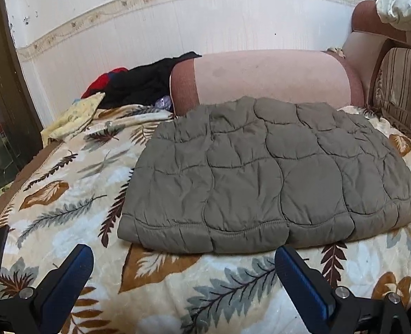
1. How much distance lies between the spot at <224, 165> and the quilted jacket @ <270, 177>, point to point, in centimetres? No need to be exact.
7 cm
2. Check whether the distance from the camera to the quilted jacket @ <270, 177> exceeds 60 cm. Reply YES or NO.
NO
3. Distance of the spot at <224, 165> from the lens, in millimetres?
312 mm
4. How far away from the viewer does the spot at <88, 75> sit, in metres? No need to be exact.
0.96 m
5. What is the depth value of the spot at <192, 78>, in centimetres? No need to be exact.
75 cm
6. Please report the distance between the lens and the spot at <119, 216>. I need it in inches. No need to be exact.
14 in
